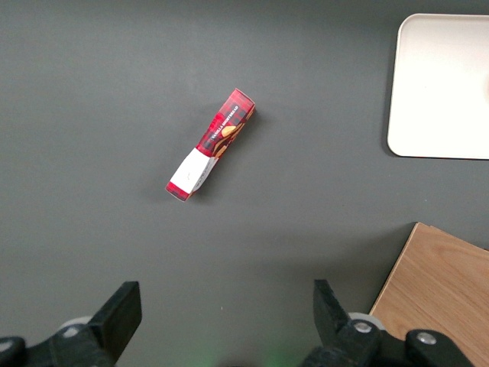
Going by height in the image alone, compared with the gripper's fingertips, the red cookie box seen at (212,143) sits higher.
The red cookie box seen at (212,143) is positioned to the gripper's left.
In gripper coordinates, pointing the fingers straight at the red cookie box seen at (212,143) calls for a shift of 43 millimeters left and 70 millimeters up.
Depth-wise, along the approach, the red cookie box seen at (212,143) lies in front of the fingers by 341 millimeters.
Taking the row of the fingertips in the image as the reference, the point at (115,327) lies below it.
